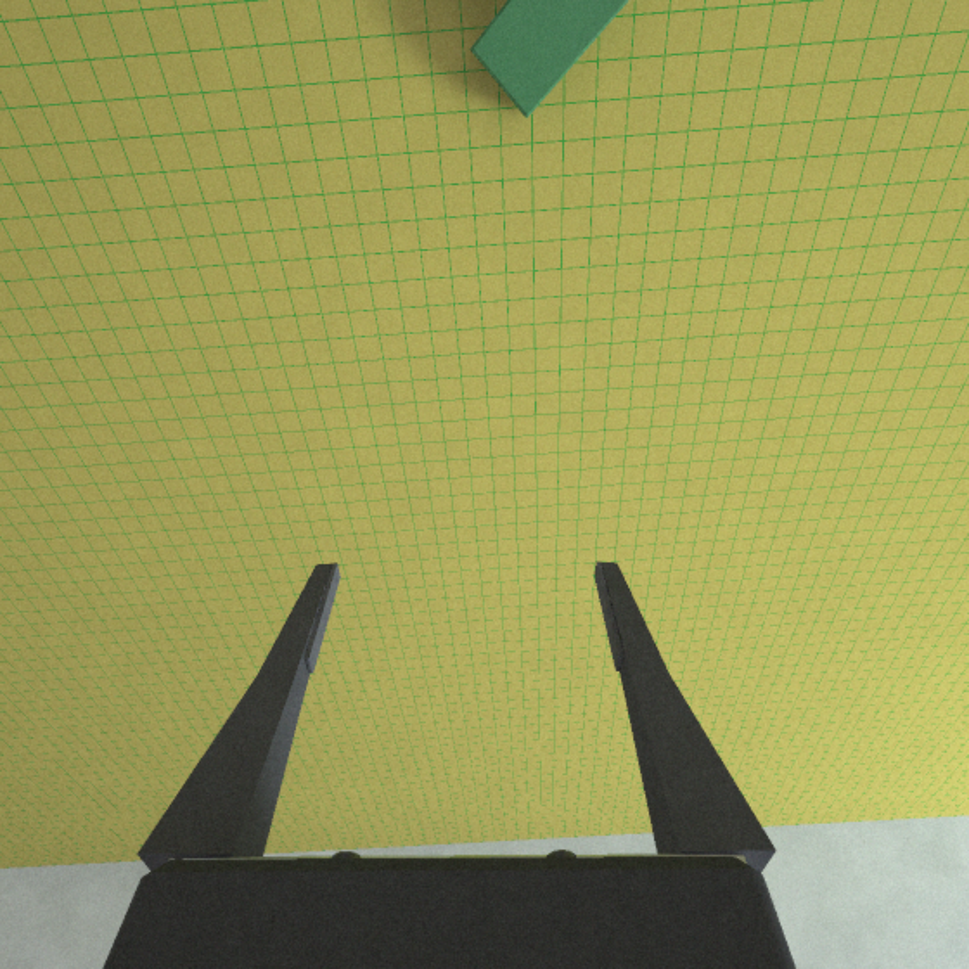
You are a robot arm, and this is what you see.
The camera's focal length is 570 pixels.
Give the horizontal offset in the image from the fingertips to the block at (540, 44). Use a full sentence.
Taken left-right from the claw, the block at (540, 44) is located 0.024 metres right.
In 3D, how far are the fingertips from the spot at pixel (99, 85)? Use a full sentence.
From the end effector fingertips to the spot at pixel (99, 85) it is 0.222 metres.
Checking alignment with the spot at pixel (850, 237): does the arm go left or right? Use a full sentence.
To reach the spot at pixel (850, 237), the hand has to go right.
